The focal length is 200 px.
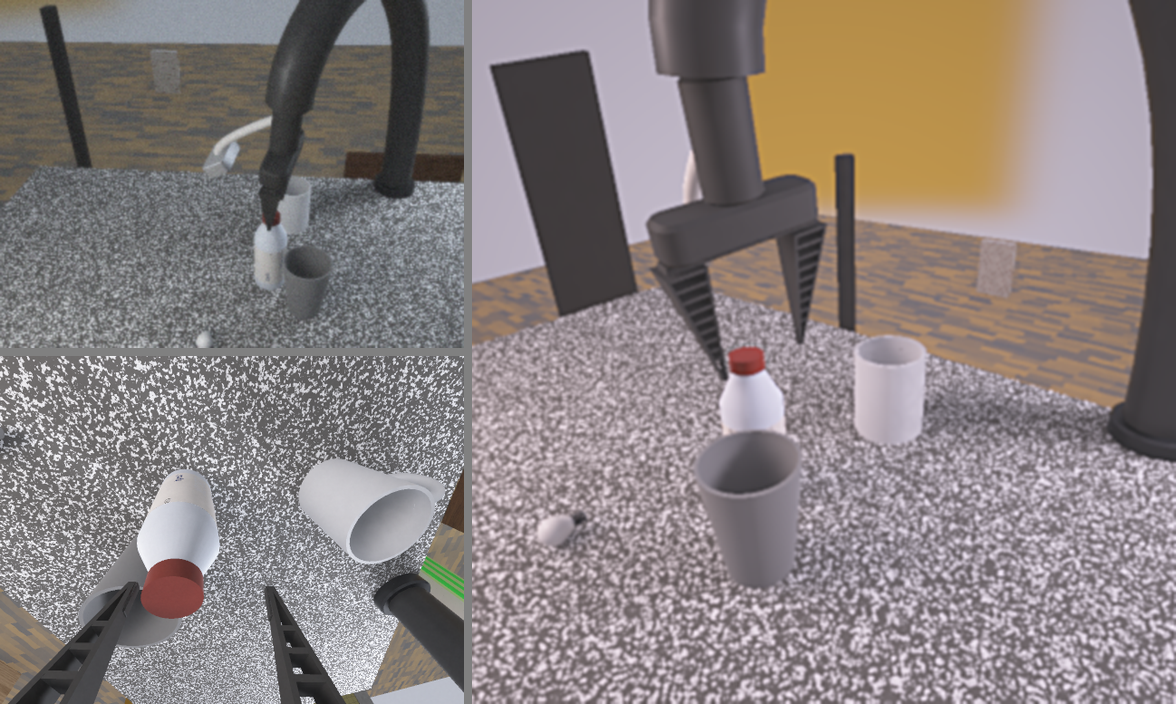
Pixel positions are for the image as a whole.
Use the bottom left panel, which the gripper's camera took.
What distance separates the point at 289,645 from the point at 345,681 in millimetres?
291

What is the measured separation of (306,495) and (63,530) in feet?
0.89

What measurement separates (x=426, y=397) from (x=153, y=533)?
0.29m

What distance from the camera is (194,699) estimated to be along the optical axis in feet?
1.58

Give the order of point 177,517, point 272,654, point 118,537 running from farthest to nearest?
point 272,654 → point 118,537 → point 177,517

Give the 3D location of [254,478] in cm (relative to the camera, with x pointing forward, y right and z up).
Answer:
(22.6, 2.5, 5.7)

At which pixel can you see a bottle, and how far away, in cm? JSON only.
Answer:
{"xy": [178, 544], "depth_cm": 11.2}

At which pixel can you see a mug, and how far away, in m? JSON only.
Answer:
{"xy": [383, 522], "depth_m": 0.209}

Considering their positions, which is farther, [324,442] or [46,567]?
[46,567]

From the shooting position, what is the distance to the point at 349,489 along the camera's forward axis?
17.3 cm

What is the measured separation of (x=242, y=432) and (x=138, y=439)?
3.91 inches

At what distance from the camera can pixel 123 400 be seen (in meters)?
0.17

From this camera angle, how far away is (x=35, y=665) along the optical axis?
1.76m

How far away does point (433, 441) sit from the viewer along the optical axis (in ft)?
0.77

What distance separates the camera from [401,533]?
190mm

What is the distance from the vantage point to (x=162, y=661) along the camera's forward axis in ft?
1.25

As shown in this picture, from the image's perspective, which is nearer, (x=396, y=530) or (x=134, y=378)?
(x=134, y=378)

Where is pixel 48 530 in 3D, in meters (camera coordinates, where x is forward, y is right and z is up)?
(0.222, -0.201, -0.001)

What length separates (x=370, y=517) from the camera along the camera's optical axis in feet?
0.73
